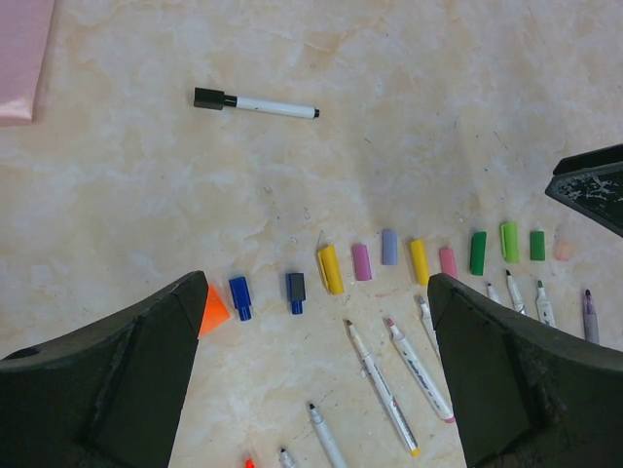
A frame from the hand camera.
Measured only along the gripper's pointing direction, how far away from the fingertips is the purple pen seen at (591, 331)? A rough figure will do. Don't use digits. Ten centimetres
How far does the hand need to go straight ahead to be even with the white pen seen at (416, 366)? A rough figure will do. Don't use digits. Five centimetres
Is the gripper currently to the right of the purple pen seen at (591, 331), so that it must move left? No
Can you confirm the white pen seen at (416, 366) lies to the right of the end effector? Yes
